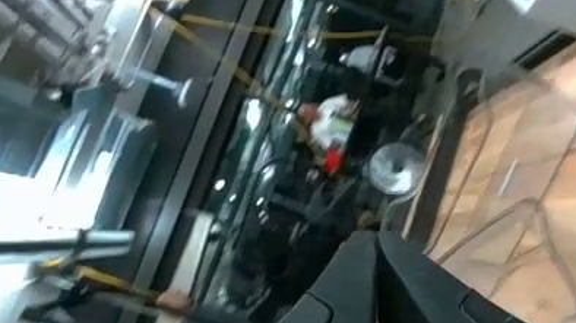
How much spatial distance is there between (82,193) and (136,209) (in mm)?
847

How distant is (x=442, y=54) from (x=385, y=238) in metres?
5.423

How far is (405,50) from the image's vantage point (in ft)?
16.932

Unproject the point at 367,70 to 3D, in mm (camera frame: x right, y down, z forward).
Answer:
(836, -938, 4894)

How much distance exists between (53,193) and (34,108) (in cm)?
63.7

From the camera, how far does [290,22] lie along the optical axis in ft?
17.607

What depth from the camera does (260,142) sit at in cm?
524.2

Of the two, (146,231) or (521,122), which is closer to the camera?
(521,122)

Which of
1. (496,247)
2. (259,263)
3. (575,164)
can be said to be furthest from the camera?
(259,263)

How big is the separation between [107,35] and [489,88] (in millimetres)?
3734

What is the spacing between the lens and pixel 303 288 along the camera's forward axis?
70.8 centimetres

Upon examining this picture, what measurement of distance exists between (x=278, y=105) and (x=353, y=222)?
470.4 cm

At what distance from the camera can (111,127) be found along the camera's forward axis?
13.461ft

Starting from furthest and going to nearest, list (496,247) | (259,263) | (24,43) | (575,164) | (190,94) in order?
(190,94), (24,43), (259,263), (496,247), (575,164)

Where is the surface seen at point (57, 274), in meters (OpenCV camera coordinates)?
(-1.656, 0.820, 3.586)

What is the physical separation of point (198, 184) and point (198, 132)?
1.749 ft

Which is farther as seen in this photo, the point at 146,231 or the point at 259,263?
the point at 146,231

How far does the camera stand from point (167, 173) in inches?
188.14

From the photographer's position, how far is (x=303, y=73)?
523.9 cm

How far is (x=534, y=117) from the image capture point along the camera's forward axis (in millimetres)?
513

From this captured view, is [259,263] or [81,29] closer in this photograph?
[259,263]

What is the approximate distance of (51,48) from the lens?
332.9cm

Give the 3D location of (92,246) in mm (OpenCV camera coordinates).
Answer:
(-1531, 675, 3902)
